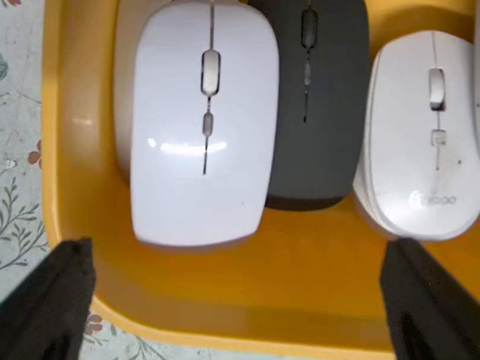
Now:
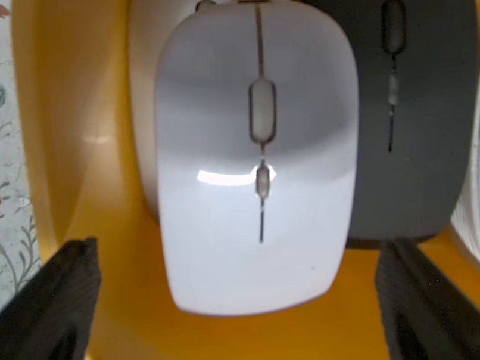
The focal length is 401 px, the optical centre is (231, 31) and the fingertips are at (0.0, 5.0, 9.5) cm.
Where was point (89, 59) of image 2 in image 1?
[88, 40]
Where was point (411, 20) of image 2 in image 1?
[321, 26]
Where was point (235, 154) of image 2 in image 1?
[188, 103]
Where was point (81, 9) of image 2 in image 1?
out of view
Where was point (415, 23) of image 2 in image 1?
[325, 29]
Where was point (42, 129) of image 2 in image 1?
[57, 90]
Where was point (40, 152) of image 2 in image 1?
[54, 107]
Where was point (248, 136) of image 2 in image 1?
[199, 90]
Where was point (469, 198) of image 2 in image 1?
[363, 165]
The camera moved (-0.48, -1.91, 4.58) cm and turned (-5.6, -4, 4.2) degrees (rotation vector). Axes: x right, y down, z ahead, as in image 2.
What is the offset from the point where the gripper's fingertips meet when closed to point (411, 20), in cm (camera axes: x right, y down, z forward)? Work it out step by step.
Match in image 1: (321, 26)
Lens distortion: small
Corrected for the turn = (321, 26) rotated by (5.6, 4, -4.2) degrees = (350, -22)
Shift in x = 350 - 411 = -61 px
Pixels from centre = 350 - 231 = 119 px
Depth = (focal length × move right - pixels from centre × move ahead) / shift = (401 × (-0.48) - 119 × 4.58) / (-61) = (-192.48 - 545.02) / (-61) = -737.5 / (-61) = 12.1 cm
Right of the camera = (x - centre x) × depth / focal length = (411 - 231) × 12.1 / 401 = 5.4 cm
Down from the camera = (y - centre y) × depth / focal length = (20 - 31) × 12.1 / 401 = -0.3 cm
From the fingertips = (right, down, depth) - fingertips = (5.4, -0.3, 12.1) - (0.0, 5.0, 9.5) = (5.4, -5.3, 2.6) cm
Would closing now pinch that exact spot? no
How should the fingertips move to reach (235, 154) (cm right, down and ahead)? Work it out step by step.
Match in image 1: (188, 103)
Lens distortion: small
Corrected for the turn = (188, 103) rotated by (5.6, 4, -4.2) degrees = (220, 65)
Shift in y = 65 - 154 = -89 px
Pixels from centre = 65 - 31 = 34 px
Depth = (focal length × move down - pixels from centre × move ahead) / shift = (401 × (-1.91) - 34 × 4.58) / (-89) = (-765.91 - 155.72) / (-89) = -921.63 / (-89) = 10.4 cm
Right of the camera ≈ 0.1 cm
Down from the camera ≈ 3.0 cm
From the fingertips = (right, down, depth) - fingertips = (0.1, 3.0, 10.4) - (0.0, 5.0, 9.5) = (0.1, -2.0, 0.9) cm
Would closing now pinch that exact spot? no
